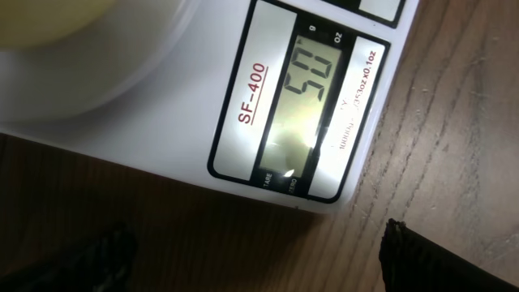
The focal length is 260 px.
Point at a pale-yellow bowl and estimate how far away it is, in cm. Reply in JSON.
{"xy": [38, 21], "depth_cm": 7.4}
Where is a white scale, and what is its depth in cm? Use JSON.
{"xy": [247, 120], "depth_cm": 9.9}
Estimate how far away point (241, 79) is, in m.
0.097
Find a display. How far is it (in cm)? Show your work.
Position in the image: (314, 59)
Edges: (281, 173), (319, 43)
Size in the image = sqrt((319 - 281)^2 + (173 - 43)^2) = 135 px
Actual size: about 5.2 cm
Distance = focal length * actual size / size in the image = 260 * 5.2 / 135 = 10.0 cm
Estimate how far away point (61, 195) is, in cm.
12.4
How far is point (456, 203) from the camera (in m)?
0.128
